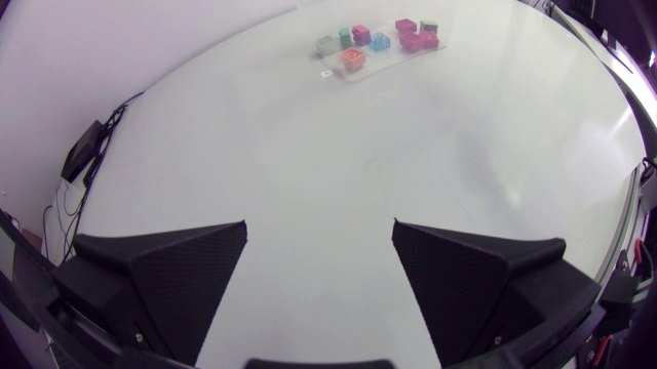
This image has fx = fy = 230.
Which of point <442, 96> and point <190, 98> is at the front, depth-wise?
point <442, 96>

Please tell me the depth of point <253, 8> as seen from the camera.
20.9in

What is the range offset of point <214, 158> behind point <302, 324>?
5.3in

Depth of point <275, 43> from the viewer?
18.5in

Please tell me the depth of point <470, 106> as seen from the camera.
10.9in

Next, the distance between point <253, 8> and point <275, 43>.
7.9in

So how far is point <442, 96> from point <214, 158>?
13.8in

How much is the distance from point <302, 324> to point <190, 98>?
18.5in

